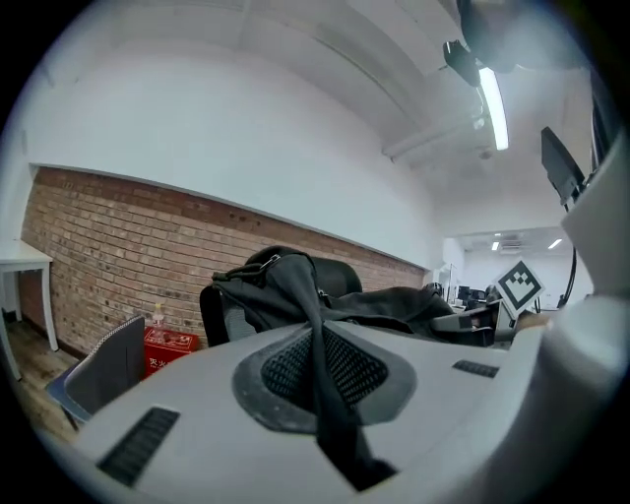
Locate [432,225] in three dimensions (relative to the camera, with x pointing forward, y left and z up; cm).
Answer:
(249.7, -234.5, 49.3)

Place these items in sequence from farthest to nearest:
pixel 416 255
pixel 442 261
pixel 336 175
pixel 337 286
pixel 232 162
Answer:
1. pixel 442 261
2. pixel 416 255
3. pixel 336 175
4. pixel 232 162
5. pixel 337 286

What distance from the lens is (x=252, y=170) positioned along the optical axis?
2.788ft

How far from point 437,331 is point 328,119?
1.737 metres

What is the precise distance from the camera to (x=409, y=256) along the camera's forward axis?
1890 millimetres

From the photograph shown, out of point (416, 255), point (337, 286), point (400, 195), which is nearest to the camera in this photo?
point (337, 286)

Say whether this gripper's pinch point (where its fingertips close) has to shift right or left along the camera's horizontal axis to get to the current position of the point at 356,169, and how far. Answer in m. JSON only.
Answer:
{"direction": "right", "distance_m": 0.409}

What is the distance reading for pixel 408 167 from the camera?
201.8 cm

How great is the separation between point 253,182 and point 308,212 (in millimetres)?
430

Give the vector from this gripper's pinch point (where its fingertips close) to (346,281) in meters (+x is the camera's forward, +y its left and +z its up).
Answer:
(0.336, -0.090, -0.041)

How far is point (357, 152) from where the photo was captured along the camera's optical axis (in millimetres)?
1374

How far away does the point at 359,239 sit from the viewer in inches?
52.99

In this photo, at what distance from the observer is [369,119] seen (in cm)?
146.8

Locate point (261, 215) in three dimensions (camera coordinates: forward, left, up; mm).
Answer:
(997, 378, 250)

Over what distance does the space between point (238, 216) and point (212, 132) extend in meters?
0.600

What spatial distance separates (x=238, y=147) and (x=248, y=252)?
2.329ft

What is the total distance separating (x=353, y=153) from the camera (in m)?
1.339

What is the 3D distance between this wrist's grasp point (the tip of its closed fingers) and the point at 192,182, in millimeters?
1007

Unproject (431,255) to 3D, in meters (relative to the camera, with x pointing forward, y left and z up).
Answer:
(2.423, -2.232, -0.095)

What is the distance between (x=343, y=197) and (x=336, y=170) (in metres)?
0.247

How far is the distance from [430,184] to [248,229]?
324.1 cm

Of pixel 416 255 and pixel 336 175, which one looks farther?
pixel 416 255

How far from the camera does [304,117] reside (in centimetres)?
104.4

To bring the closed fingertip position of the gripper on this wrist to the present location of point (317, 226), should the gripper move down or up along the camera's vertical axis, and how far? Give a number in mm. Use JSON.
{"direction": "up", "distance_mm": 232}

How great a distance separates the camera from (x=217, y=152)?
2.377 ft

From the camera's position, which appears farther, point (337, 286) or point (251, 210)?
point (251, 210)
